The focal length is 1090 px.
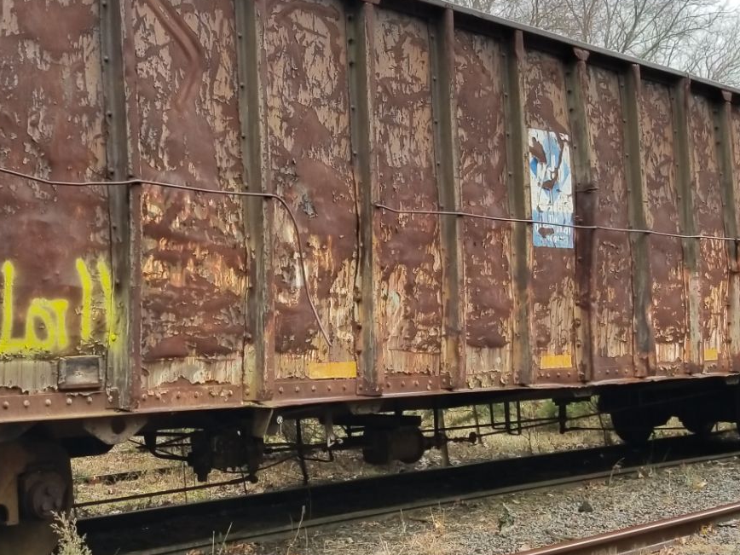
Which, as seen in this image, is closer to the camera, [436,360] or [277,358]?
[277,358]

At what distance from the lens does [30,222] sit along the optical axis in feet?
19.1

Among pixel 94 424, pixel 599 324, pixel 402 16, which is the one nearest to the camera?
pixel 94 424

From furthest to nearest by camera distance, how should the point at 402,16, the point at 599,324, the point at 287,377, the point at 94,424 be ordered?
1. the point at 599,324
2. the point at 402,16
3. the point at 287,377
4. the point at 94,424

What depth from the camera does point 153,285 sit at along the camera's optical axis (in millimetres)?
6491

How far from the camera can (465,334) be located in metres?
8.84

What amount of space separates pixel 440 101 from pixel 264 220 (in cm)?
233

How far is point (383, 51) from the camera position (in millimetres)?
8422

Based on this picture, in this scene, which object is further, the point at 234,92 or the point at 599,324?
the point at 599,324

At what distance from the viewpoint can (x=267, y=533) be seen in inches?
314

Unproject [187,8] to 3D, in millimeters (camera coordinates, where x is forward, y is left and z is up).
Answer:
(6916, 1174, 1734)

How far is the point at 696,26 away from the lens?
117 ft

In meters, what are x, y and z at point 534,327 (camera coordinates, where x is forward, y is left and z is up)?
(9.68, -1.38, -0.43)

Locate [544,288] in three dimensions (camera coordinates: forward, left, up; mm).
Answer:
(9865, -1488, -98)

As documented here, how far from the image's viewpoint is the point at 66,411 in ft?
19.4

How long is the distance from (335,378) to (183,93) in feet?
7.52

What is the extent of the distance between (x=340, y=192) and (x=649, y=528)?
320 cm

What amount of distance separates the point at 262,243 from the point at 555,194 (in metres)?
3.79

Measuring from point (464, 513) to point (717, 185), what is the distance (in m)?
5.34

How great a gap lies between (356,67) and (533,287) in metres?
2.72

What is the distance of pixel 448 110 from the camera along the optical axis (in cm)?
884

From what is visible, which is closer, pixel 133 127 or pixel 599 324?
pixel 133 127

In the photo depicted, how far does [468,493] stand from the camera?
411 inches
